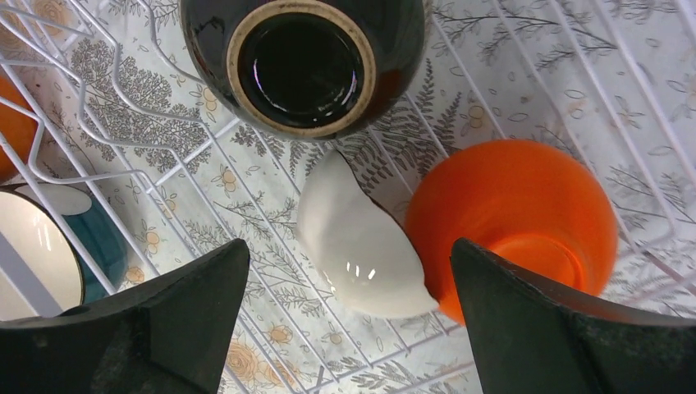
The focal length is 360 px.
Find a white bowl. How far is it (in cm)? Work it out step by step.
Location: (361, 246)
Edges: (306, 178), (409, 318)
Size in the image = sqrt((409 - 306)^2 + (318 - 178)^2) = 174 px
True size: about 8.6 cm
Distance from the camera = focal length * true size / size in the image = 360 * 8.6 / 174 = 17.8 cm
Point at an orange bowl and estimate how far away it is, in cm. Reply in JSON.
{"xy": [513, 222], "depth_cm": 15.4}
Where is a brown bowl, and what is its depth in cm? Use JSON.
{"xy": [304, 57], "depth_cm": 12.2}
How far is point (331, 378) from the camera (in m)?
0.290
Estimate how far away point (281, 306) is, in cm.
28.2
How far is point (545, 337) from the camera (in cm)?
7.7
